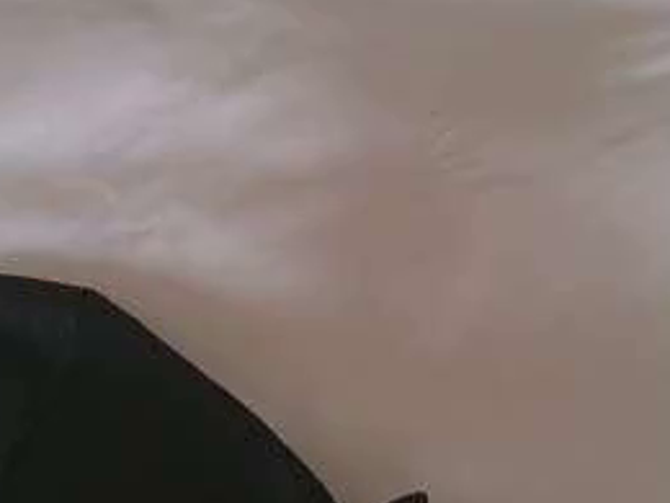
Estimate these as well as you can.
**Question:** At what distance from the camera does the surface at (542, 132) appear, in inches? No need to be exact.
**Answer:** Around 12 inches

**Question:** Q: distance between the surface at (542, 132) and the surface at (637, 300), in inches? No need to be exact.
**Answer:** Around 3 inches

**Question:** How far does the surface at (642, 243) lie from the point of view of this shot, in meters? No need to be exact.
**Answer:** Around 0.26 meters

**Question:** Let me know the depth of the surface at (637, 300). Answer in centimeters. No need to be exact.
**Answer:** Around 25 centimeters

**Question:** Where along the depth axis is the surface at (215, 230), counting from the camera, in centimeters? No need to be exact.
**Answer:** Around 32 centimeters

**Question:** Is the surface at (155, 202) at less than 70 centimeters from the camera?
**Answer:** Yes

